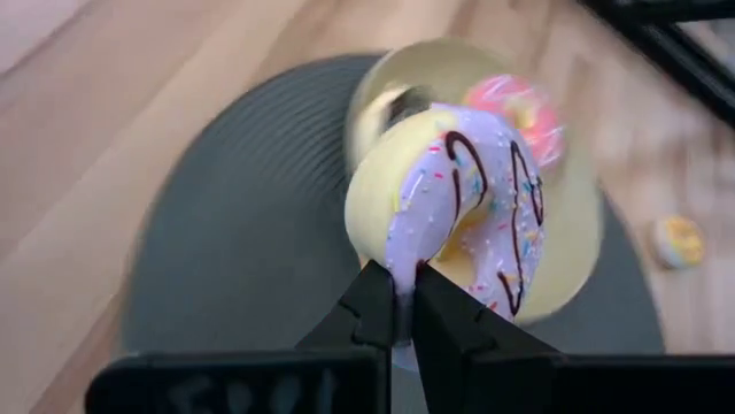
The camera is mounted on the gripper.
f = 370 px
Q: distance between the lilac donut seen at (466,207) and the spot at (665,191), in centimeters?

37.2 cm

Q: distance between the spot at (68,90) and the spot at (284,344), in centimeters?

16.5 cm

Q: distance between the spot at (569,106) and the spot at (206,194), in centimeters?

32.7 cm

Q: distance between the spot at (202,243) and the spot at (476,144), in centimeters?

14.0 cm

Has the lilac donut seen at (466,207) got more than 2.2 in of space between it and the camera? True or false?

True

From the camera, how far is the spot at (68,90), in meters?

0.182 m

